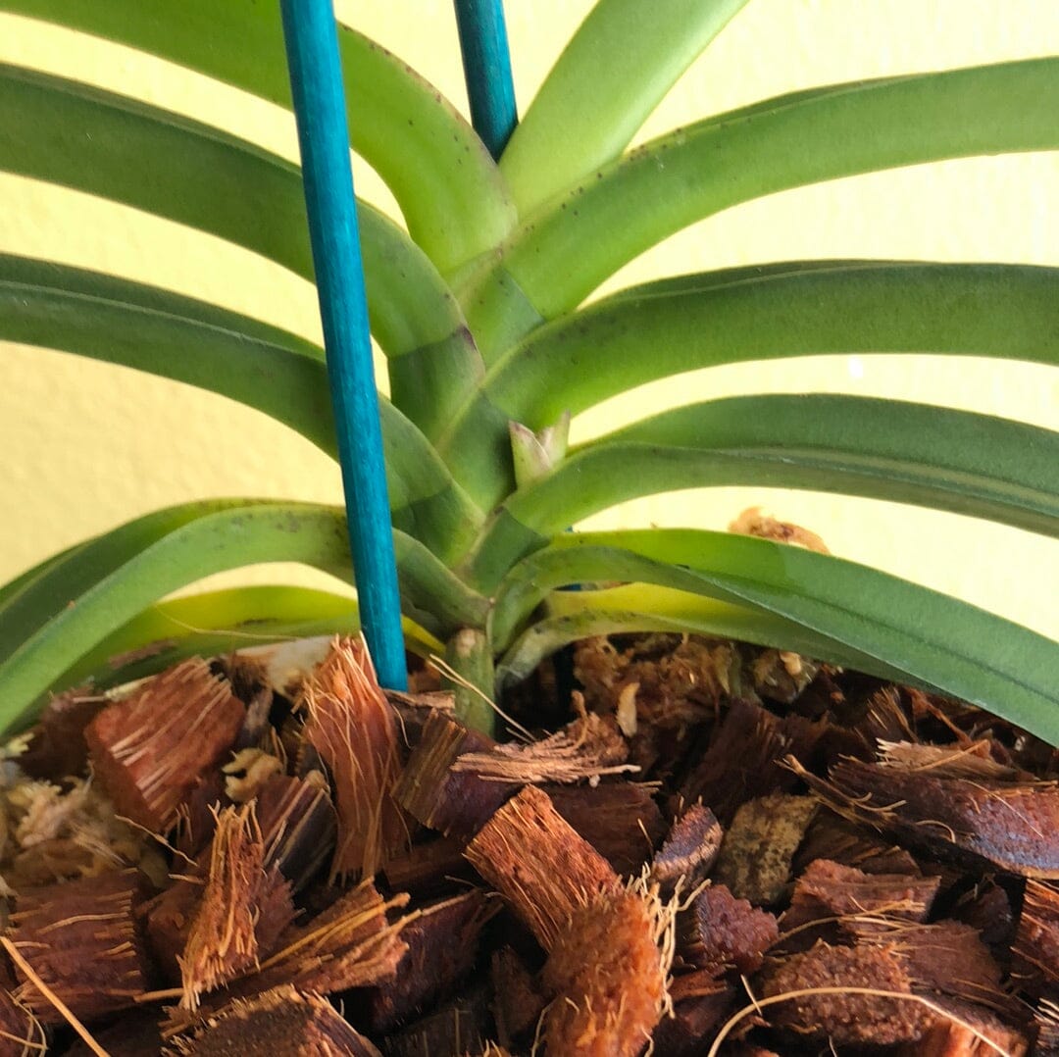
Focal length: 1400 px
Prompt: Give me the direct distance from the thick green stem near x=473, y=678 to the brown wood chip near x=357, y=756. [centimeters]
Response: Approx. 2.3 cm.

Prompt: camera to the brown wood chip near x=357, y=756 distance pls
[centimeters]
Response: Approx. 17.8 cm.

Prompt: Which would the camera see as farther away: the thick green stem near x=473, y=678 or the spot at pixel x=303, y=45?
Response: The thick green stem near x=473, y=678.

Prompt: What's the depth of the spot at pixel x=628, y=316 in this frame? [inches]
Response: Approx. 7.3 in.

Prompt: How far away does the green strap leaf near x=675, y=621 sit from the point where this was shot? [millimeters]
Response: Approx. 192 mm.

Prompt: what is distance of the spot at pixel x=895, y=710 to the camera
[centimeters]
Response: Approx. 19.5 cm.

